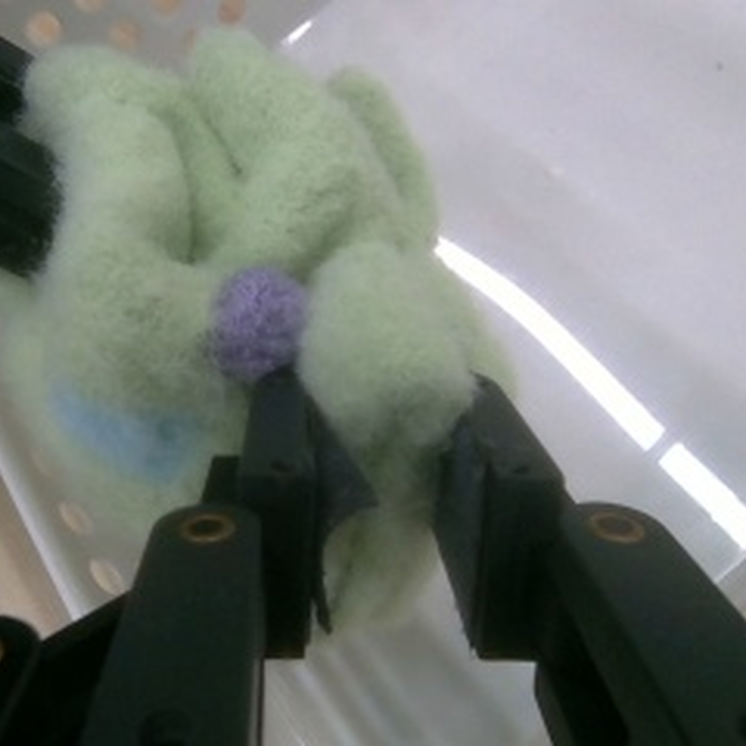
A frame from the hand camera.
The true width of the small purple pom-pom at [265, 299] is 1.1 centimeters.
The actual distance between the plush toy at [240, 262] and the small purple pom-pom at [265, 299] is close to 0.7 centimeters.
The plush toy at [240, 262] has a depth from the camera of 8.9 centimeters.
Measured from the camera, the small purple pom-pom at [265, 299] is 8.6 centimeters away.
